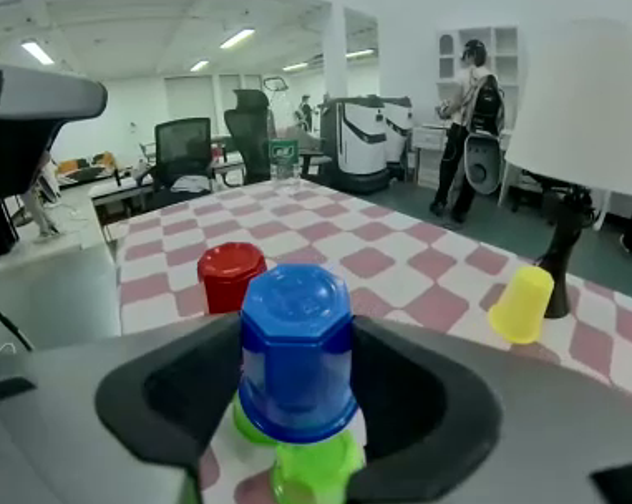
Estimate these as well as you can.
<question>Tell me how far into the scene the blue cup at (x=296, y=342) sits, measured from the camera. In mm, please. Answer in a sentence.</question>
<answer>The distance from the camera to the blue cup at (x=296, y=342) is 81mm.</answer>
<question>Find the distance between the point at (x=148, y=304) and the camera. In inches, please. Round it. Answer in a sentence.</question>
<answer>The depth of the point at (x=148, y=304) is 13in.</answer>
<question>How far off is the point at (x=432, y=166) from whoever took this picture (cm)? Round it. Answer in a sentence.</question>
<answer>Looking through the camera, the point at (x=432, y=166) is about 274cm away.</answer>
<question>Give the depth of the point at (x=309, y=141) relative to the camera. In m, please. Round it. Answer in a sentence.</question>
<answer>The point at (x=309, y=141) sits 2.63m from the camera.</answer>
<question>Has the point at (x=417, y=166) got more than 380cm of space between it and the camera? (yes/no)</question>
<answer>No</answer>
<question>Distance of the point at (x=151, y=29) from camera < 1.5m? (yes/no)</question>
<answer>No</answer>
